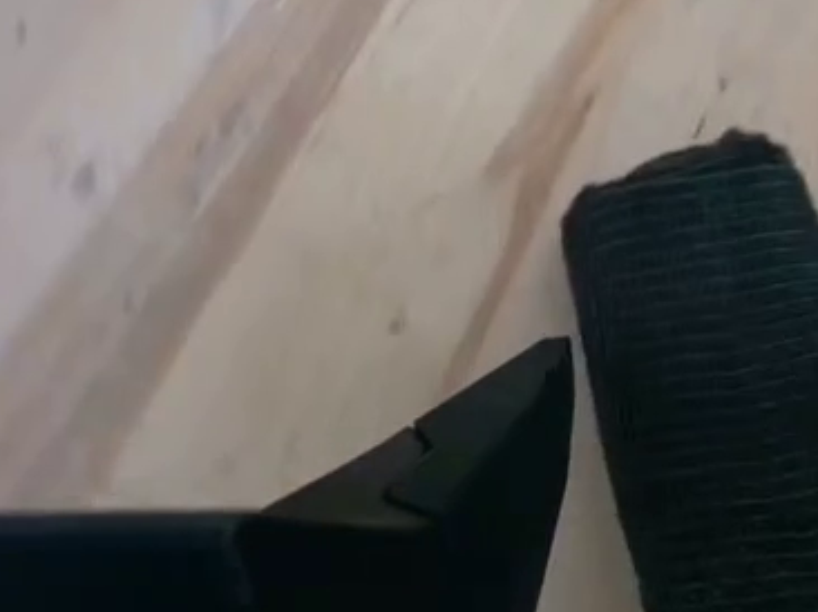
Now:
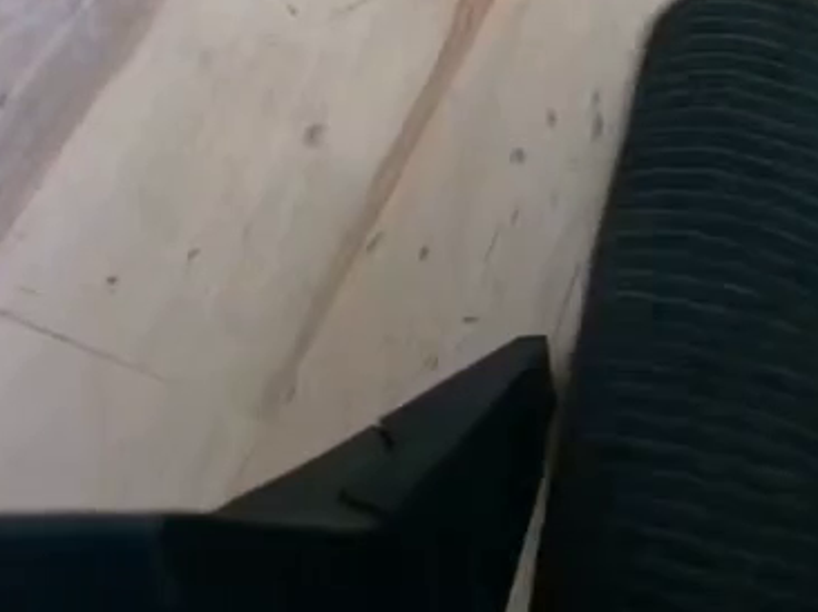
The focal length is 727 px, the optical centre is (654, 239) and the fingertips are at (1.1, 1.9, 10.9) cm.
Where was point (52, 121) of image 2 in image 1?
[171, 328]
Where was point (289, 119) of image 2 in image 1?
[377, 313]
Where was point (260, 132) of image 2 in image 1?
[351, 327]
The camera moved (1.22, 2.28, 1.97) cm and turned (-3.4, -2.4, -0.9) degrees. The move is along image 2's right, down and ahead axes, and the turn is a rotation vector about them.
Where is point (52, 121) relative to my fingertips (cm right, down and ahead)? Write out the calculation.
Same point in image 1: (171, 328)
Lens distortion: small
With the camera's turn undone = (171, 328) rotated by (3.4, 2.4, 0.9) degrees = (215, 276)
Shift in x = 215 - 52 = 163 px
Pixels from centre = 215 - 654 = -439 px
Depth = (focal length * move right - pixels from centre * move ahead) / shift = (727 * 1.22 - (-439) * 1.97) / 163 = (886.94 - (-864.83)) / 163 = 1751.77 / 163 = 10.7 cm
Right of the camera ≈ -9.0 cm
Down from the camera ≈ -1.8 cm
Offset = (right, down, depth) - fingertips = (-9.0, -1.8, 10.7) - (1.1, 1.9, 10.9) = (-10.1, -3.7, -0.2) cm
Between the fingers? no
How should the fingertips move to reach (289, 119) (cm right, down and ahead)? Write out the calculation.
Same point in image 1: (377, 313)
Lens distortion: small
With the camera's turn undone = (377, 313) rotated by (3.4, 2.4, 0.9) degrees = (412, 265)
Shift in y = 265 - 119 = 146 px
Pixels from centre = 265 - 239 = 26 px
Depth = (focal length * move down - pixels from centre * move ahead) / shift = (727 * 2.28 - 26 * 1.97) / 146 = (1657.56 - 51.22) / 146 = 1606.34 / 146 = 11.0 cm
Right of the camera = (x - centre x) * depth / focal length = (289 - 654) * 11.0 / 727 = -5.5 cm
Down from the camera = (y - centre y) * depth / focal length = (119 - 239) * 11.0 / 727 = -1.8 cm
Offset = (right, down, depth) - fingertips = (-5.5, -1.8, 11.0) - (1.1, 1.9, 10.9) = (-6.6, -3.7, 0.1) cm
Between the fingers? no
